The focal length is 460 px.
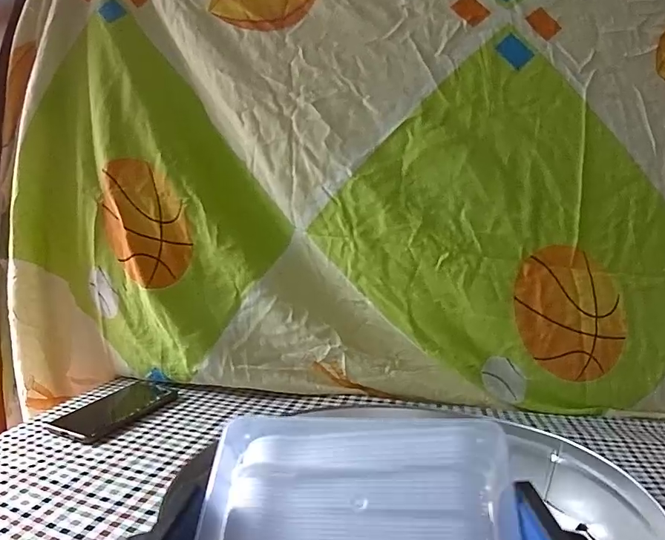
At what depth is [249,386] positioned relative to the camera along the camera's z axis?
531mm

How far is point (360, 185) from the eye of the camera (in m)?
0.497

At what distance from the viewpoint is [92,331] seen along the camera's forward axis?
0.563 m

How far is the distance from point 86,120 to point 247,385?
1.387ft

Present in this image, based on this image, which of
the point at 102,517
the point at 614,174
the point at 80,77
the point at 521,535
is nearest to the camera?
the point at 521,535

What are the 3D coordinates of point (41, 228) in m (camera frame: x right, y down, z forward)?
(-0.400, -0.079, 0.539)

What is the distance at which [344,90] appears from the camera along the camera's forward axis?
1.616 feet

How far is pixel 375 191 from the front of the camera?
0.495 metres

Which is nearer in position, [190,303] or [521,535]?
[521,535]

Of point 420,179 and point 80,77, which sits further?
point 80,77

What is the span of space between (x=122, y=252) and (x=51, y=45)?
0.355 meters

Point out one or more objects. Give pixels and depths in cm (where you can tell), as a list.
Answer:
- clear plastic box (362, 501)
- phone (113, 412): 43.2 cm

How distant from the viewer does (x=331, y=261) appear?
0.522 meters

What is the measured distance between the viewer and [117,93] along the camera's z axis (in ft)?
1.711

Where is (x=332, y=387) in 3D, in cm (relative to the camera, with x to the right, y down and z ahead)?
(0.0, 14.2, 53.8)

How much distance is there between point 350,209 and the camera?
0.503 metres

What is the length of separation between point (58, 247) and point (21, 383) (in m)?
0.200

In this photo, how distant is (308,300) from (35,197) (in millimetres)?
409
